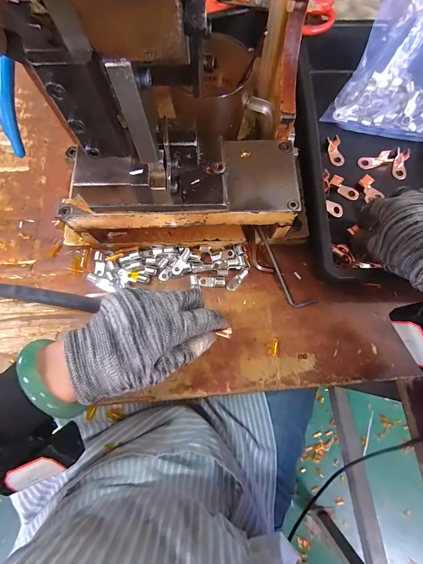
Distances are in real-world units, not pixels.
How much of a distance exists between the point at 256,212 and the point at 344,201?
0.16m

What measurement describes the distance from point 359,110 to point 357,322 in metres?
0.30

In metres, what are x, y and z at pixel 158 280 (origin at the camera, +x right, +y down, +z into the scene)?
(-0.067, -0.001, 0.321)

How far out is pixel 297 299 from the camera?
0.31m

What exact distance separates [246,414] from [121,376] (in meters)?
0.34

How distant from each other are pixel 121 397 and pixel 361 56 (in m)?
0.56

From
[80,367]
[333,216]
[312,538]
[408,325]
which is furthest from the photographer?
[312,538]

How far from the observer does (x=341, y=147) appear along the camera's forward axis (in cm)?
36.4

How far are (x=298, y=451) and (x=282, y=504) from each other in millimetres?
81

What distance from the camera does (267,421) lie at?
17.24 inches

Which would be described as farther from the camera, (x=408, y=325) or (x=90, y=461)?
(x=90, y=461)

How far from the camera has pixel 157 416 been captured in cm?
39.3

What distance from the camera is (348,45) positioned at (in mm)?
378

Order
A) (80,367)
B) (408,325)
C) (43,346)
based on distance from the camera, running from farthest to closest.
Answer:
1. (408,325)
2. (43,346)
3. (80,367)

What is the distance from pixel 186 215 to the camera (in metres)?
0.26

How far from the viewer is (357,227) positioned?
0.32 meters

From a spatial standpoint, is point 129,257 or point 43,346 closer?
point 43,346

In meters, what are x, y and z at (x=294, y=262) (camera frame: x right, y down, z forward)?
(0.105, -0.025, 0.325)

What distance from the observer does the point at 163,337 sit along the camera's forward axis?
0.607 ft

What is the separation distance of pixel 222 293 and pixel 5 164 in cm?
36.0

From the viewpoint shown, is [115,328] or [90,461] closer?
[115,328]

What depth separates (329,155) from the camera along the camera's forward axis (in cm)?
36.4

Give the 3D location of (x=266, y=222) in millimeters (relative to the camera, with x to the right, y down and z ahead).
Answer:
(59, -63, 273)
